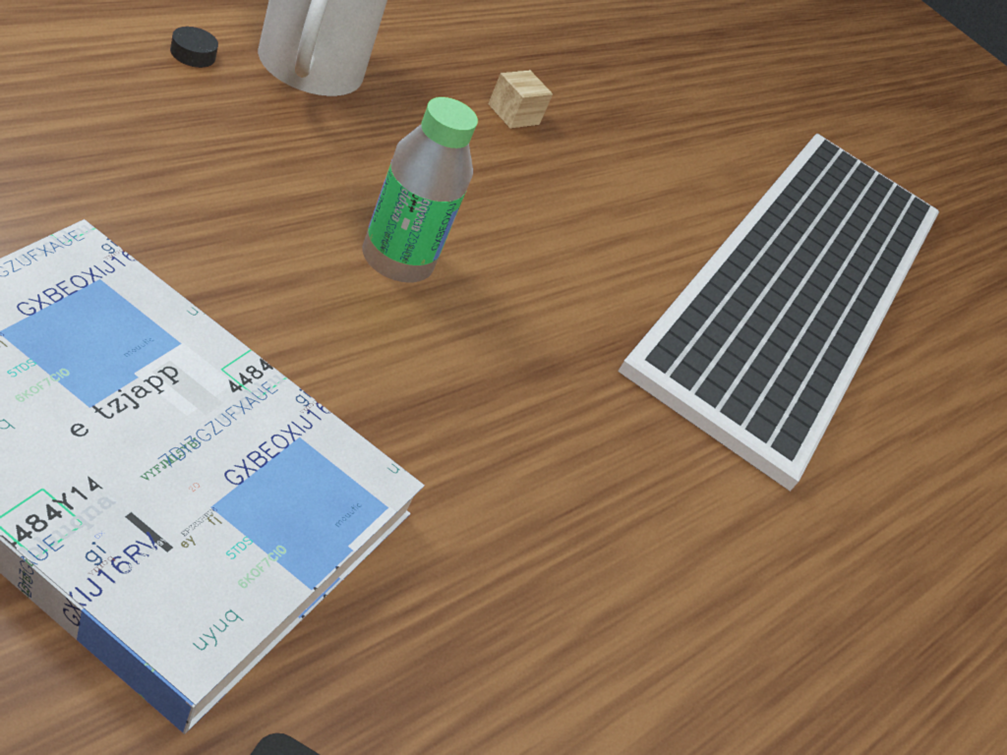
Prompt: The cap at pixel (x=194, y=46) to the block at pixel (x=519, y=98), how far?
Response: 0.240 m

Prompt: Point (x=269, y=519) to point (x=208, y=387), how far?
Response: 0.082 m

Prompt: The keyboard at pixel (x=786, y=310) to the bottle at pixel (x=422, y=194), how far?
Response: 0.300 m

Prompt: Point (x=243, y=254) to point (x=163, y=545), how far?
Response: 0.231 m

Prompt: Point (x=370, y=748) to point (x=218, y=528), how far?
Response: 0.118 m

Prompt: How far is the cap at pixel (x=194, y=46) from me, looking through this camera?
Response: 0.761 m

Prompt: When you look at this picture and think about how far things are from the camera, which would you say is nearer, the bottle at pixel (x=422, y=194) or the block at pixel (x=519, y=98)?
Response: the bottle

